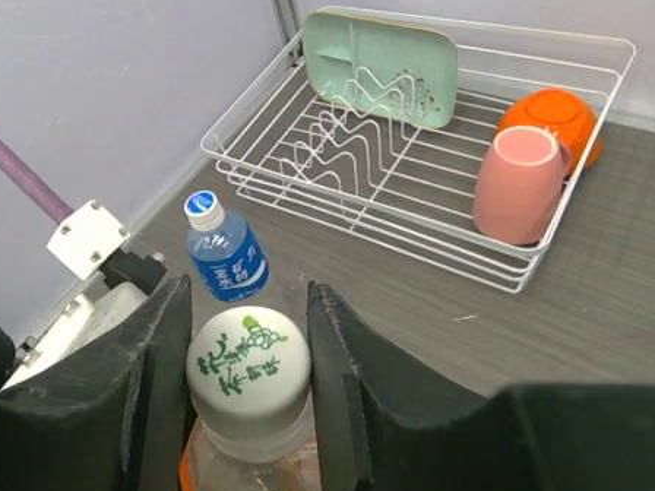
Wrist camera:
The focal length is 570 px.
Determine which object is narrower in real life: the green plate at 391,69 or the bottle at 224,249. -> The bottle.
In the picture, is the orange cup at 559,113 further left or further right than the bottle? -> Right.
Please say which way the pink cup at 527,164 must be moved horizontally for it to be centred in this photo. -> Left.
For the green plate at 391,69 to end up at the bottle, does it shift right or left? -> Left.
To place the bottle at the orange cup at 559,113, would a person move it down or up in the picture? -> Up.
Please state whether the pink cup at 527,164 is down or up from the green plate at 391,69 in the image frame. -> Down.
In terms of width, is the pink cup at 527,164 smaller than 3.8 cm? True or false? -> False.
